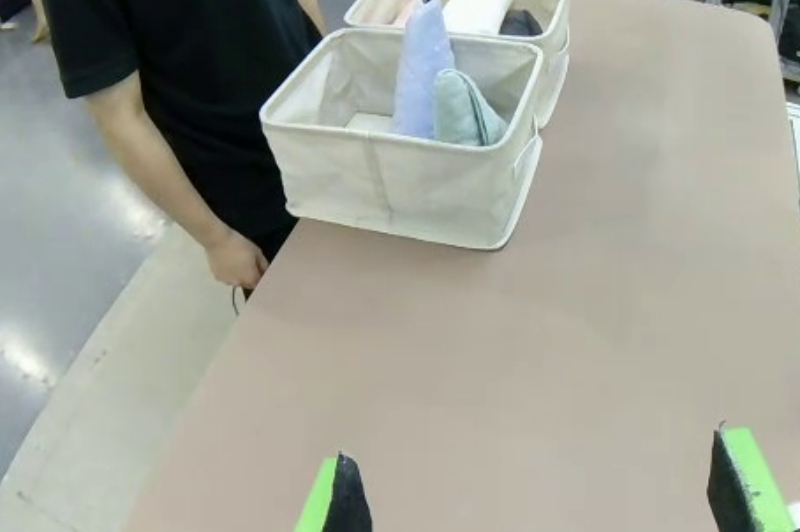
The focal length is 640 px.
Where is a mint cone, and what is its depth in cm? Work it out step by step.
Location: (467, 111)
Edge pixels: (470, 78), (470, 145)
Apparent size = 145 - 78 = 67 px
Real size: about 6.7 cm
Depth = focal length * real size / apparent size = 640 * 6.7 / 67 = 64.0 cm
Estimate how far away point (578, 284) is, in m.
0.673
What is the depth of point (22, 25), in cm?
329.6
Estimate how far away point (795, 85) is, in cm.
234.4
